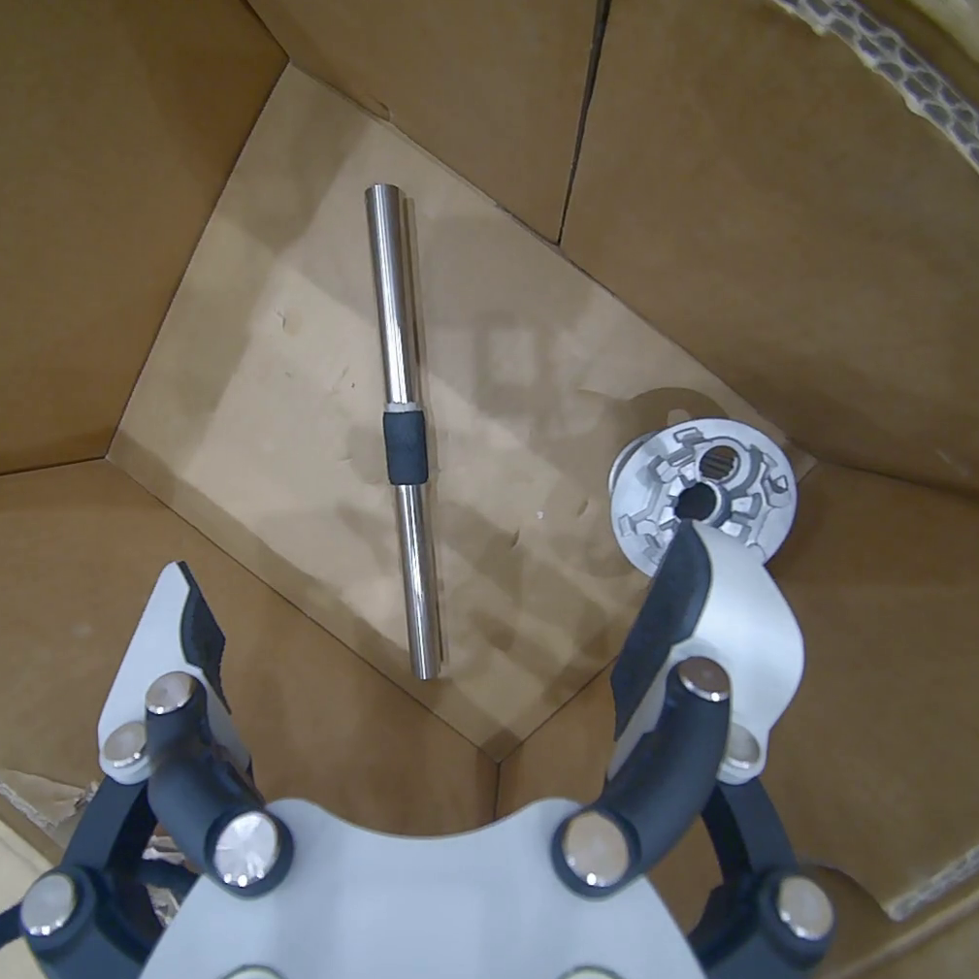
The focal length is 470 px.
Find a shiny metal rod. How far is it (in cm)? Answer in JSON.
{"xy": [401, 383], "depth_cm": 20.4}
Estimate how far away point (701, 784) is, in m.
0.061
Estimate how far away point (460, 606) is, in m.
0.237
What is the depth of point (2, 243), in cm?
13.9
